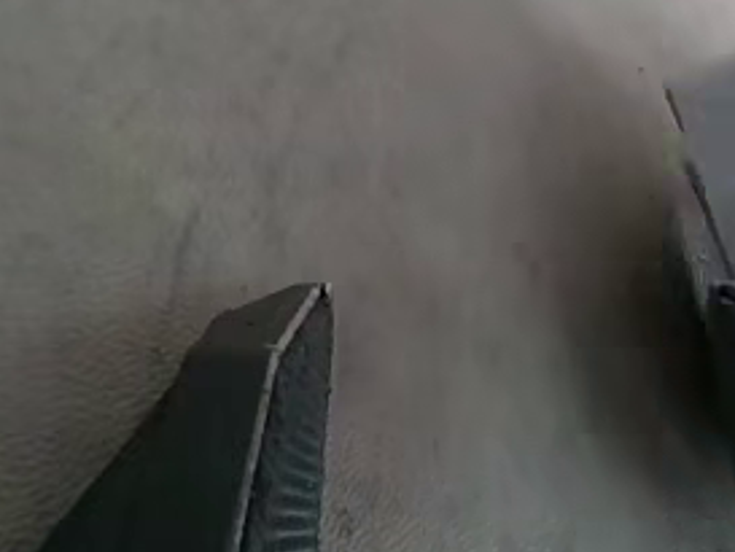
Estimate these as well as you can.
Query: What's the camera depth reading for point 235,28?
Result: Approximately 12.8 centimeters
Query: Along the viewing direction, how far away is point 138,122?
Result: Approximately 11.1 centimeters
Query: Need depth of point 345,146 from the camera.
Result: Approximately 13.5 centimeters
Query: What's the distance to point 195,1 from the camera position?
Result: Approximately 12.4 centimeters
Query: I need to know which of point 459,432 and point 103,106 is farther from the camera.
Result: Point 459,432
Query: depth from camera for point 39,294
Result: Approximately 9.5 centimeters
